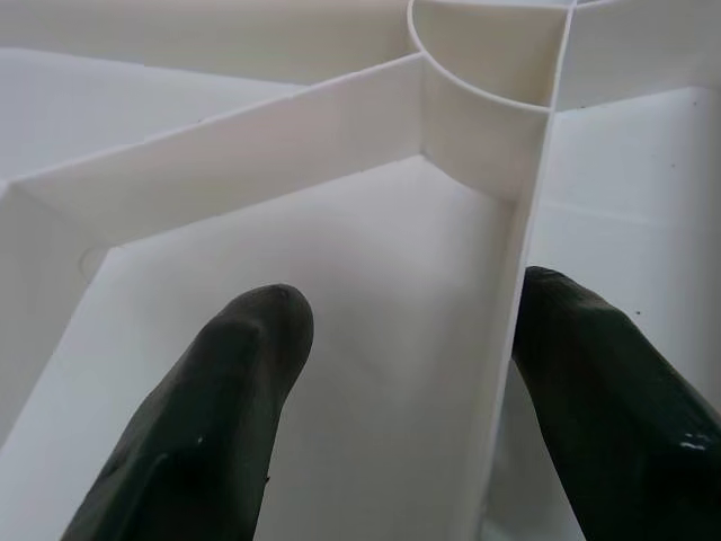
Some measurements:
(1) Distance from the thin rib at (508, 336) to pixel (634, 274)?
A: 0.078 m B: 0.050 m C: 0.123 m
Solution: B
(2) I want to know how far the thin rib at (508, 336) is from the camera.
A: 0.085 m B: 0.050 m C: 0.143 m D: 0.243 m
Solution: A
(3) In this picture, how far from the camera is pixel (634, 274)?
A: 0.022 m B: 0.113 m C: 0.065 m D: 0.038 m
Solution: B
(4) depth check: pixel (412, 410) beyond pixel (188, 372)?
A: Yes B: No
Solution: A
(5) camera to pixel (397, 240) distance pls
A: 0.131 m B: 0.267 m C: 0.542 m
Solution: A
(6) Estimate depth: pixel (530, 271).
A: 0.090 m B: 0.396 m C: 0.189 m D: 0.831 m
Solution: A
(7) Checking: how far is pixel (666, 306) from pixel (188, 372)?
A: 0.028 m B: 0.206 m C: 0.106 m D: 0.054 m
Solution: C
